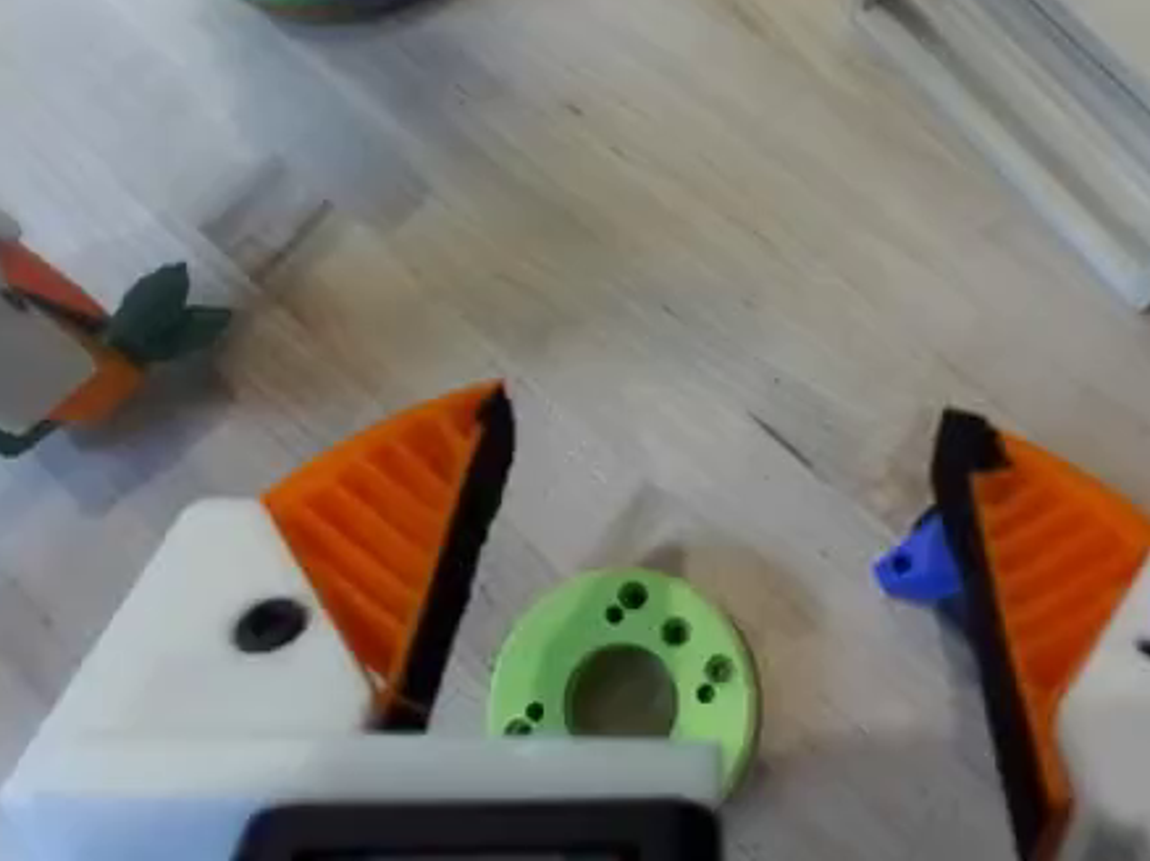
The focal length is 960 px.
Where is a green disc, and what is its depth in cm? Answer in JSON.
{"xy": [618, 612], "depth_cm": 33.0}
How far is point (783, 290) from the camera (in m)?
0.383
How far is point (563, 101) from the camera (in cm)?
42.1
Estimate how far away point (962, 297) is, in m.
0.377
